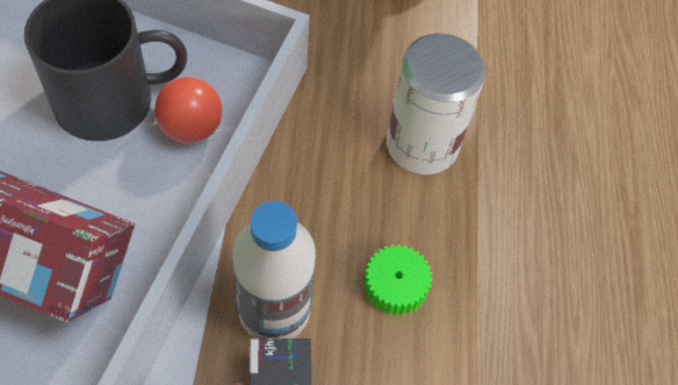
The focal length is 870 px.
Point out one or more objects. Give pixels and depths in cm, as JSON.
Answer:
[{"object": "mug", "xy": [89, 43], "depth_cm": 76.6}, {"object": "can", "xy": [434, 102], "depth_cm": 66.4}]

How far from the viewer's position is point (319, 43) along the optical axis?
82.7 cm

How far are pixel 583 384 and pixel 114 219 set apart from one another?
0.881 m

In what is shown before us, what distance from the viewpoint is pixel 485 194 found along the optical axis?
1456 mm

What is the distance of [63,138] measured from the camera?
754mm

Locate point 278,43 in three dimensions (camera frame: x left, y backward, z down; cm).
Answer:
(5.5, -78.0, -13.4)

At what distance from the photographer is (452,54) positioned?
677mm

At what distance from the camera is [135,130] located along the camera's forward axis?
30.03 inches

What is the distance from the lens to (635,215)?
4.773 ft

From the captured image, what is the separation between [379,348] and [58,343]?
0.246m

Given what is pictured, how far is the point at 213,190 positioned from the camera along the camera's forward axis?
0.659m

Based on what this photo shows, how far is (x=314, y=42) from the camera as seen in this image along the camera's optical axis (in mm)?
827

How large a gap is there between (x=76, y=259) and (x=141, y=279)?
0.092 meters

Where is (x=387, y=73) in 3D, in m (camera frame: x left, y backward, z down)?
(-0.045, -0.815, -0.111)
